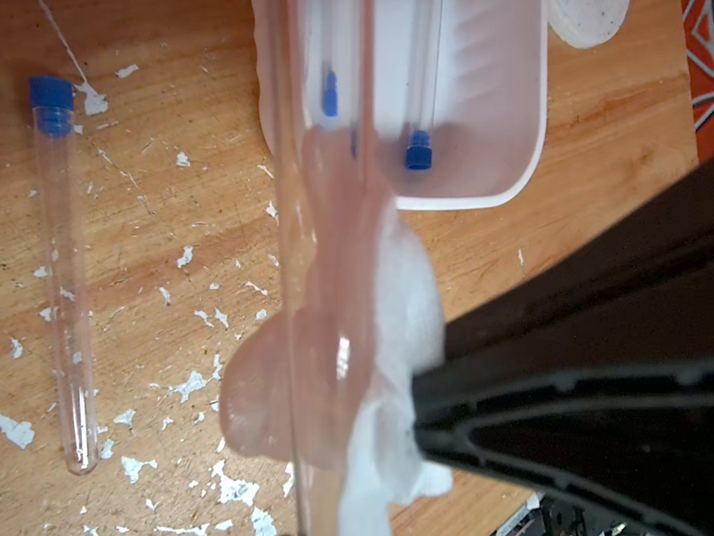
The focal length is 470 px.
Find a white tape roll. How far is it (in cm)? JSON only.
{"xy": [585, 7], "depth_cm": 37.3}
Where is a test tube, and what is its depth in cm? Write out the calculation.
Pixel: (52, 92)
Edges: (49, 76), (78, 474)
Size in pixels = √((78 − 49)² + (474 − 76)²) = 399 px
Physical size ≈ 16.3 cm
Distance from the camera = focal length × physical size ÷ size in pixels = 470 × 16.3 ÷ 399 = 19.2 cm
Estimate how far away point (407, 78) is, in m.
0.294
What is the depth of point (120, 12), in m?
0.216
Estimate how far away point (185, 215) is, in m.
0.236
